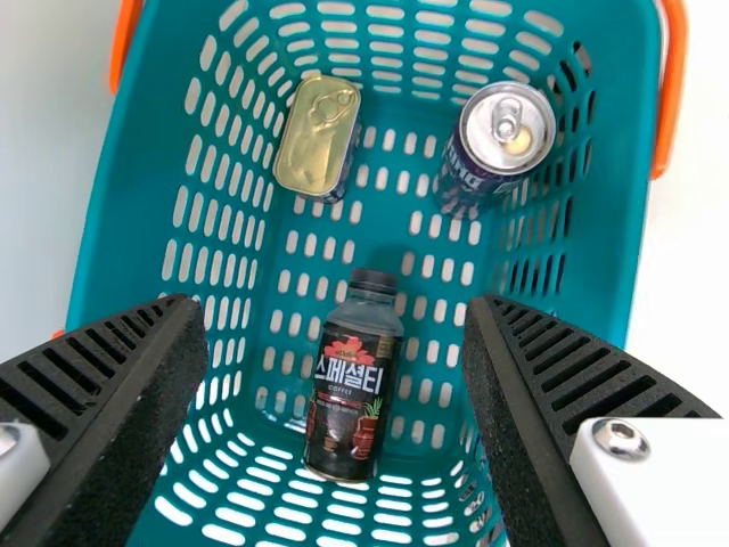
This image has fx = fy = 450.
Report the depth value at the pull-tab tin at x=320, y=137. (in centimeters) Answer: Maybe 36.6 cm.
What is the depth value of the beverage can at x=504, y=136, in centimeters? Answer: It's 25.4 cm away.
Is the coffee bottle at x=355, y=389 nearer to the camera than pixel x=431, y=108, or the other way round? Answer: Closer: the coffee bottle at x=355, y=389
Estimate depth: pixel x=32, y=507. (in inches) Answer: Around 2.4 in.
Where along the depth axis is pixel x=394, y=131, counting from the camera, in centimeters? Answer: 41.1 cm, roughly.
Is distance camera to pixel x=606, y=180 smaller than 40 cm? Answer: yes
